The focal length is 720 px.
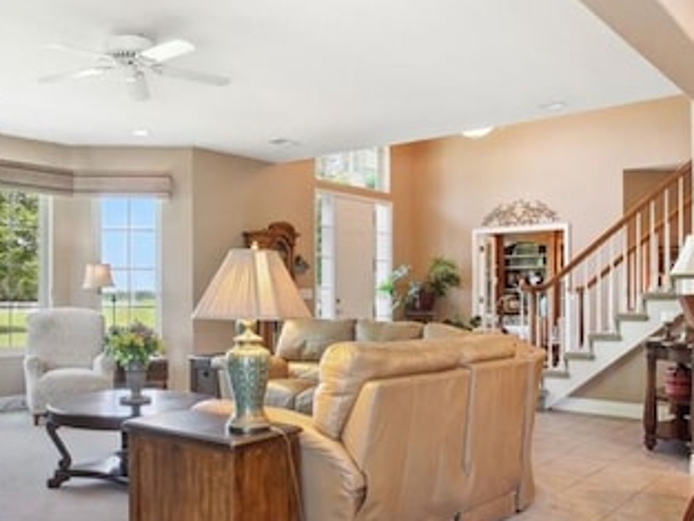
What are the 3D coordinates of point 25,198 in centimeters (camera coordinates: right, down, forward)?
(-314, -61, 670)

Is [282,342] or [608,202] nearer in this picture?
[282,342]

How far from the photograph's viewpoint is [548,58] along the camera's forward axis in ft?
15.4

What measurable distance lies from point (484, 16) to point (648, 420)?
339 cm

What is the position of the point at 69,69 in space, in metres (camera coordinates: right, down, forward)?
(-1.81, -1.25, 4.53)

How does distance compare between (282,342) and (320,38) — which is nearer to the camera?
(320,38)

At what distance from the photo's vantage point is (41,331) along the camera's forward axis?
594cm

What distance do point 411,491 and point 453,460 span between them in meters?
0.31

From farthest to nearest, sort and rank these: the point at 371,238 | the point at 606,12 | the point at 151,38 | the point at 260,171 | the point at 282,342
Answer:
the point at 371,238 > the point at 260,171 > the point at 282,342 > the point at 151,38 > the point at 606,12

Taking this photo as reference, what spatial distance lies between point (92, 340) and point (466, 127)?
381 cm

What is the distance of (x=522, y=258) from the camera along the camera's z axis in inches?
418

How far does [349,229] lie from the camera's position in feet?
32.4

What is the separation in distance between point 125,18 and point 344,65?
1514 mm

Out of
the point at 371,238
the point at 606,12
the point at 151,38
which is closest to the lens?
the point at 606,12

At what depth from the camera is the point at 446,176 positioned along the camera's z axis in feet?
35.3

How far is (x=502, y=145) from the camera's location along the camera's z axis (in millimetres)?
10228

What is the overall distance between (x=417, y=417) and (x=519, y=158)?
7561mm

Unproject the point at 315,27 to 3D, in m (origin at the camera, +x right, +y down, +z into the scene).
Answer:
(-0.18, -1.26, 3.98)

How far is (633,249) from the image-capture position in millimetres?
7682

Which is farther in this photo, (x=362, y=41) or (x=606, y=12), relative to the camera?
(x=362, y=41)

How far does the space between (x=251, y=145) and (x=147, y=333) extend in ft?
9.65

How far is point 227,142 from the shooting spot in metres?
6.96

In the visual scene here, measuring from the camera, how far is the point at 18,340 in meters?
6.57
